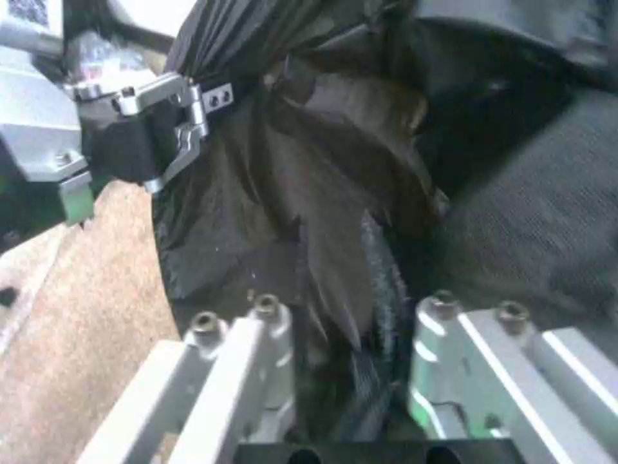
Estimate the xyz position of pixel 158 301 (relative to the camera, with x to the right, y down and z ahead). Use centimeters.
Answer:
(-28.8, 9.8, 58.3)

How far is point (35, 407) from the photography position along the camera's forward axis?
0.551m

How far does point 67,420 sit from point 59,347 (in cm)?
11.7

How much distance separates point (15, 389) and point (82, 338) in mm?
136

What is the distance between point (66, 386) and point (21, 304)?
0.217m

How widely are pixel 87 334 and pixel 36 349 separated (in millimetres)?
111

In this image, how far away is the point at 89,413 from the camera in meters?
0.524

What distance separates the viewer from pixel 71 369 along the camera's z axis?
0.564 metres

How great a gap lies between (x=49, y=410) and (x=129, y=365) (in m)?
0.155

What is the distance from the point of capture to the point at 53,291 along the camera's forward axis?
2.115 ft

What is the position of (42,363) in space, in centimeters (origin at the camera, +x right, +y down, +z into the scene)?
(-50.9, 18.6, 58.2)

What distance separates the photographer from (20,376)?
22.88 inches

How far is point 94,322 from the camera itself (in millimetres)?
594

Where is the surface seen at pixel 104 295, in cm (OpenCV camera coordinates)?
(-41.1, 9.5, 61.4)

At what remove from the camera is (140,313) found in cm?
58.1

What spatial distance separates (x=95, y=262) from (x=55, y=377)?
6.92 inches

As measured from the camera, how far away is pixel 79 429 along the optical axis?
1.693ft

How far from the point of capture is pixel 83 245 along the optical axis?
2.225 ft
